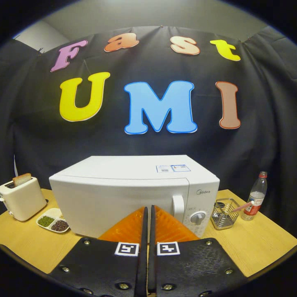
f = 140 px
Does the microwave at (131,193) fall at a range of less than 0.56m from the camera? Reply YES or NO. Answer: YES
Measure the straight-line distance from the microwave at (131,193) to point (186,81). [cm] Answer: 63.9
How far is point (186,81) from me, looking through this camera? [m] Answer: 0.582
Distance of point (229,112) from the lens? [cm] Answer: 57.8
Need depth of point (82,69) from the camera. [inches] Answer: 23.6
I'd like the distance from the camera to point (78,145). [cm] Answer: 63.9
